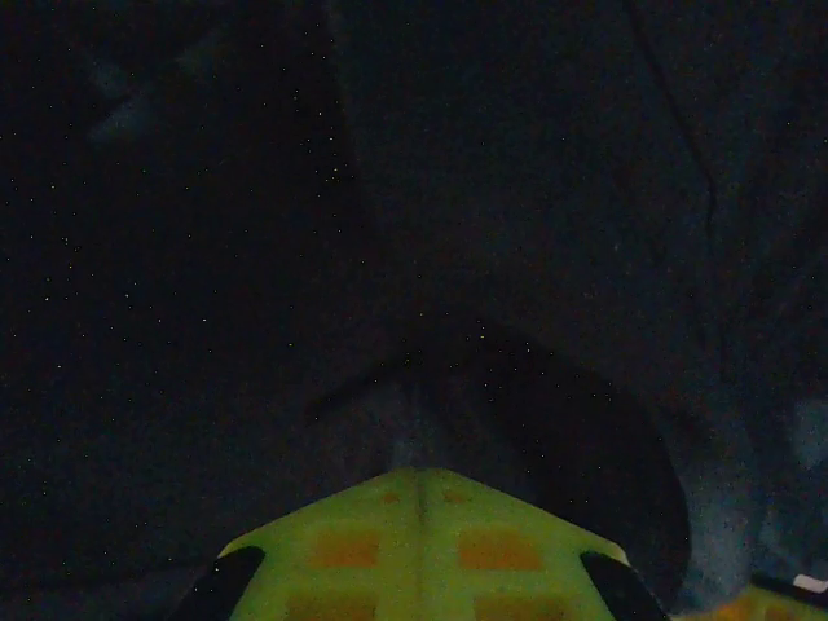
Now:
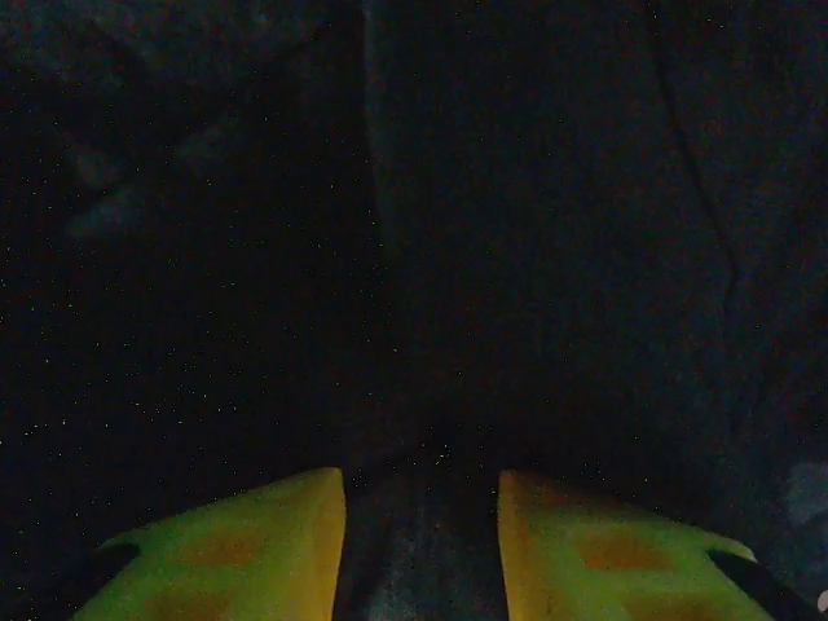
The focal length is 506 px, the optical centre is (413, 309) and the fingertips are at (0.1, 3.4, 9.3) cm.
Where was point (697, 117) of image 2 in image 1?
[665, 35]
